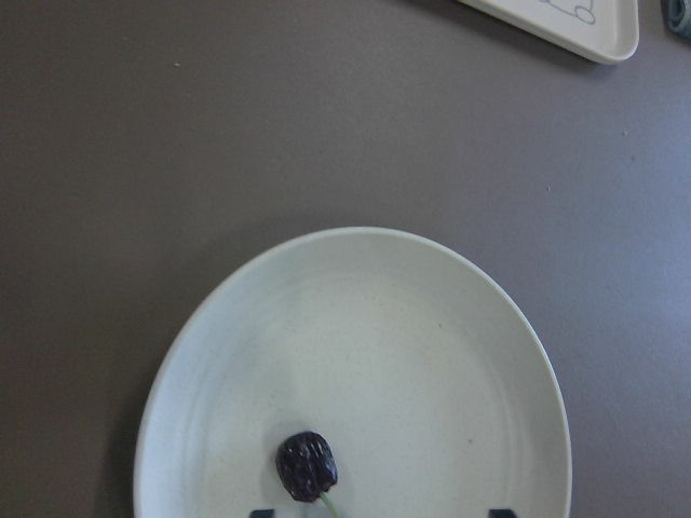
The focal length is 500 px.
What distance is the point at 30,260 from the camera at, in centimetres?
That's 20.3 centimetres.
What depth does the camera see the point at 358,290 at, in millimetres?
It's 242 millimetres away.
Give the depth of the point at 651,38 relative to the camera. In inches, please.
Depth: 14.9 inches.
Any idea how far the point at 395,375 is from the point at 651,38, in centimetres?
roughly 33.5 centimetres
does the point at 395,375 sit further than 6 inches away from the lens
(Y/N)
Y
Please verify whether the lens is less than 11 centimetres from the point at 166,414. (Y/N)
N
